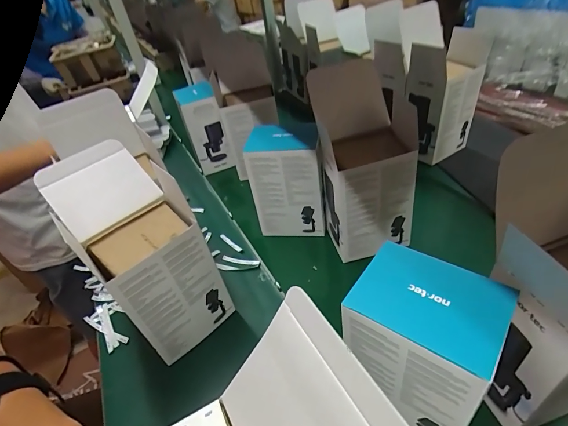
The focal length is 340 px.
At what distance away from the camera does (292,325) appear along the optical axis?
0.869 feet

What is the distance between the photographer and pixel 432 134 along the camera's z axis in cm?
86.2

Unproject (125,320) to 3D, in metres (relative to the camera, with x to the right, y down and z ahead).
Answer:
(-0.314, 0.213, 0.668)

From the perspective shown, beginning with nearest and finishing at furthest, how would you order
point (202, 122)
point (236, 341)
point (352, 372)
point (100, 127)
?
point (352, 372), point (236, 341), point (100, 127), point (202, 122)

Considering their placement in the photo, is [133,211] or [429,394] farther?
[133,211]

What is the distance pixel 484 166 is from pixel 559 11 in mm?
622

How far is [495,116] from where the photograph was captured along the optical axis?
55.47 inches

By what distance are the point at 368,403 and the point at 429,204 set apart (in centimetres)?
77.9

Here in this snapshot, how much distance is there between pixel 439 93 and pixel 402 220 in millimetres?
348

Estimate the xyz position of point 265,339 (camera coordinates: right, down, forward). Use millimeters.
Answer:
(-16, 108, 287)

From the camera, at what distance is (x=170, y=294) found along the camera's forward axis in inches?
20.55

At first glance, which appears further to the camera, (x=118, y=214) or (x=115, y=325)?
(x=115, y=325)

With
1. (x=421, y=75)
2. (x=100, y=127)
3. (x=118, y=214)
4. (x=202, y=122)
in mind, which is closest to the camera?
(x=118, y=214)

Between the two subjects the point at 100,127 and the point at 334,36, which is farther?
the point at 334,36

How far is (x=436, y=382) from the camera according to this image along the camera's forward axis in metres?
0.336

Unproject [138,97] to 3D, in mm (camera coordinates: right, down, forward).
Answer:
(-389, -309, 903)

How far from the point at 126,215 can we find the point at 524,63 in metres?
1.457

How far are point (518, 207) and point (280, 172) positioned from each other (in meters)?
0.425

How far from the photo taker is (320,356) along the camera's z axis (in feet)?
0.771

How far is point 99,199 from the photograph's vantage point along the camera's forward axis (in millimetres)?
547

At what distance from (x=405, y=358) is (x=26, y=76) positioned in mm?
787

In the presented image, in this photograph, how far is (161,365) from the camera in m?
0.593

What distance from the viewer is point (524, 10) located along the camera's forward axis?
3.952ft
